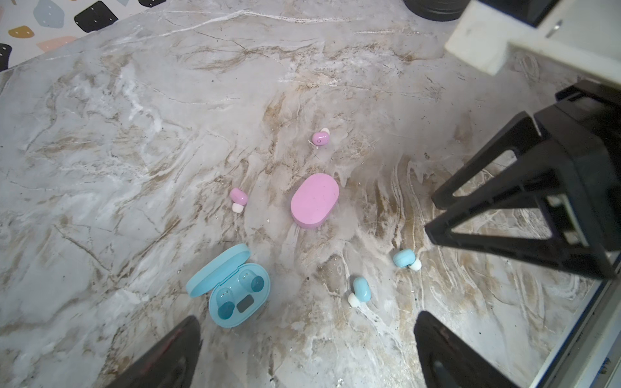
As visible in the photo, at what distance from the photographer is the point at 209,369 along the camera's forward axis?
0.195 metres

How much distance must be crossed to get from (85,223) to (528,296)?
18.78 inches

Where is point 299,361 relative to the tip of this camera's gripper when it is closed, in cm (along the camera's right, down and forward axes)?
(-0.6, 8.3, 10.3)

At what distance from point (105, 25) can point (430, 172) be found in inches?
22.91

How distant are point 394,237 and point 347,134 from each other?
136 millimetres

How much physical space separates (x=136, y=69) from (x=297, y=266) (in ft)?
1.214

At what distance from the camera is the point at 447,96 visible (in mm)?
312

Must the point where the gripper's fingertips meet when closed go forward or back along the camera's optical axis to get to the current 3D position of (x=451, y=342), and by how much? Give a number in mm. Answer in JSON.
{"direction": "back", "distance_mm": 21}

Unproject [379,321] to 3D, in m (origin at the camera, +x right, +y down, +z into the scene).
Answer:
(0.071, 0.105, 0.210)

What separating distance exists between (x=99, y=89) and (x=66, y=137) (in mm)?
82

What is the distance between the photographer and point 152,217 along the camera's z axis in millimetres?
246

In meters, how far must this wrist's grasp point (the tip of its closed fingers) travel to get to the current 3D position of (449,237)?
0.119

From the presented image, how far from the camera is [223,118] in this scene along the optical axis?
297 millimetres

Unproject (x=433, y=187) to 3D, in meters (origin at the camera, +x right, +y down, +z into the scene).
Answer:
(0.153, -0.019, 0.261)

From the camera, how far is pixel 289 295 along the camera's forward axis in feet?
0.714

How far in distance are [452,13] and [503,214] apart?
33.0 cm

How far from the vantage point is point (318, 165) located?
0.890 ft

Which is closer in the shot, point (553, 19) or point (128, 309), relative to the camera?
point (553, 19)

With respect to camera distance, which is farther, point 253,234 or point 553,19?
point 253,234

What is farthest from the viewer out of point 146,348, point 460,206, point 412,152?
point 412,152

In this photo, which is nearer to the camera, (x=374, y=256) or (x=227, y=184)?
(x=374, y=256)

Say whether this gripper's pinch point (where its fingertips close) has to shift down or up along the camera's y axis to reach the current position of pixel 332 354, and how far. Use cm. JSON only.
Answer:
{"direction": "down", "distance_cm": 7.8}

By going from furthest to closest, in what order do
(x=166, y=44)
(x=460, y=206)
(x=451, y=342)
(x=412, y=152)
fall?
(x=166, y=44)
(x=412, y=152)
(x=460, y=206)
(x=451, y=342)

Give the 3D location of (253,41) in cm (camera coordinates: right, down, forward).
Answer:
(-8.6, -24.8, 35.4)

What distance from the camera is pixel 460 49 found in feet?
0.368

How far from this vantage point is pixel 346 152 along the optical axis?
27.8 cm

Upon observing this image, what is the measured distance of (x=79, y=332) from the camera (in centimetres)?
20.6
